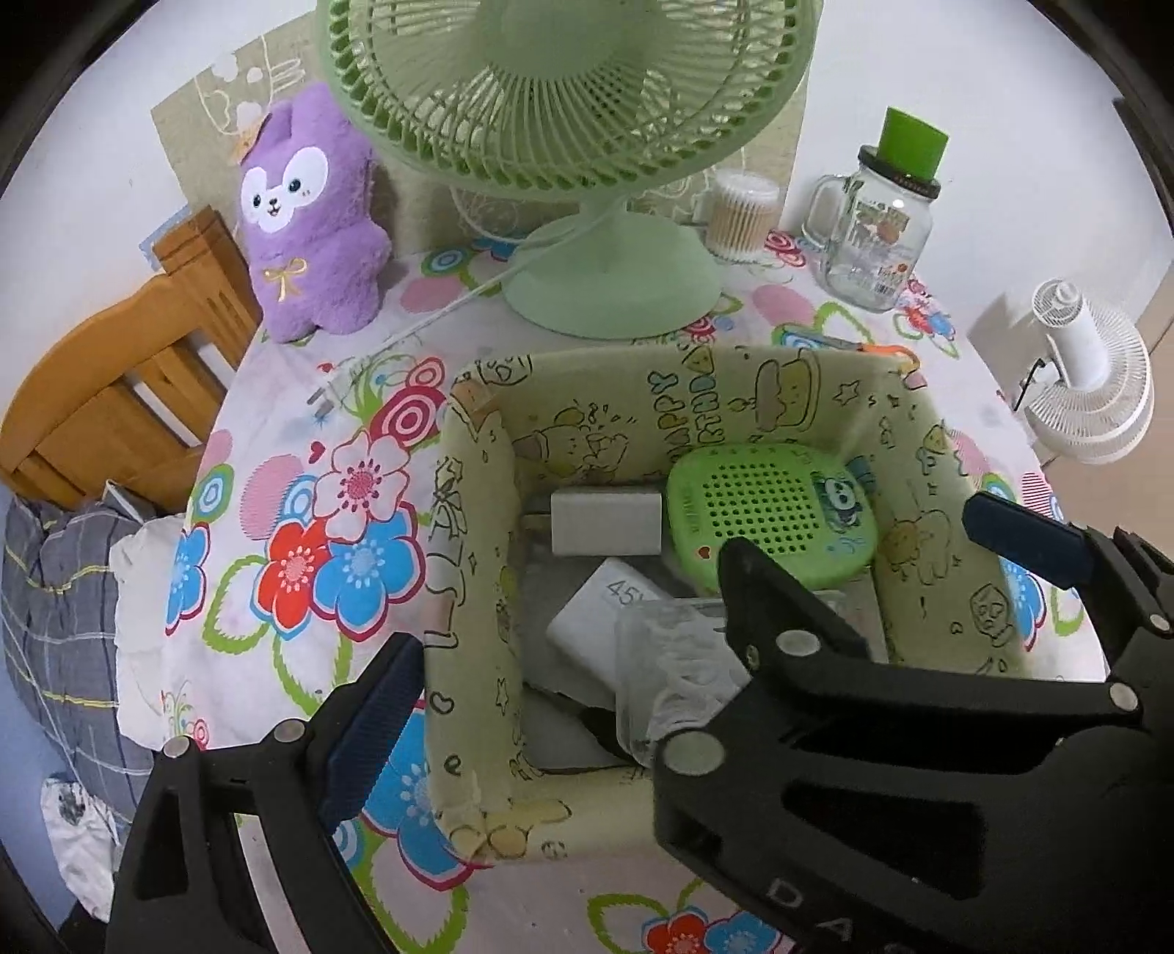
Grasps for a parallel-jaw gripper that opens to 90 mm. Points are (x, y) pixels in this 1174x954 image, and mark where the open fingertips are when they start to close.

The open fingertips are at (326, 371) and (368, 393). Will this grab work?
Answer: Yes

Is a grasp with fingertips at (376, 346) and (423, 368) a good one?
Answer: No

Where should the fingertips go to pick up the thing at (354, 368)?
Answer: [[322, 380], [357, 399]]

